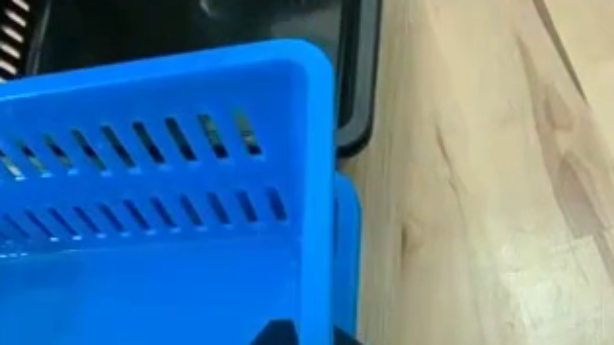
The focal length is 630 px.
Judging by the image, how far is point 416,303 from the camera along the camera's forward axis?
249 millimetres

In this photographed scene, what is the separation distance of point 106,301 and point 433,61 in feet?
0.572

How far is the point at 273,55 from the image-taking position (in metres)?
0.125

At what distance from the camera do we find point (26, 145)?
5.77 inches

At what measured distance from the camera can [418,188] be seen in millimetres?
263

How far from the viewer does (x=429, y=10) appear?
28.7cm

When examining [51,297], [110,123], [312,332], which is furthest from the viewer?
[51,297]

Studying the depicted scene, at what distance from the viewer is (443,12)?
285mm

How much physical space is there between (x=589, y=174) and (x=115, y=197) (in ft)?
0.597

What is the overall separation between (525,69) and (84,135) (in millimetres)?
191

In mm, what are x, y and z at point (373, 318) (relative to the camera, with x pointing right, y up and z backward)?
(26, -58, -250)

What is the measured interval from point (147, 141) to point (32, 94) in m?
0.028

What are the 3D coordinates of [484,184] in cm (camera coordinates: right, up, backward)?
(7.0, -0.5, -25.9)

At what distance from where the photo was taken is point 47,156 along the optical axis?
0.150 metres

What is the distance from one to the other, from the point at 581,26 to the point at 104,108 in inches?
8.27

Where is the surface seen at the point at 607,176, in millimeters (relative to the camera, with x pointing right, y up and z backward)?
(113, -2, -252)

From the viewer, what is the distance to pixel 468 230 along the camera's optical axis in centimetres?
25.5

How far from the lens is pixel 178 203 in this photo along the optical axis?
164 millimetres

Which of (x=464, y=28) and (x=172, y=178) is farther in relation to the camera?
(x=464, y=28)

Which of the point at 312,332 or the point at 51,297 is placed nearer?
the point at 312,332

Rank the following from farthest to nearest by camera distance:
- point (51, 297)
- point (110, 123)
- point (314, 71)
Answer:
point (51, 297)
point (110, 123)
point (314, 71)

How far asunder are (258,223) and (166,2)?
0.489ft

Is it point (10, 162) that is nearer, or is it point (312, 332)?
point (312, 332)
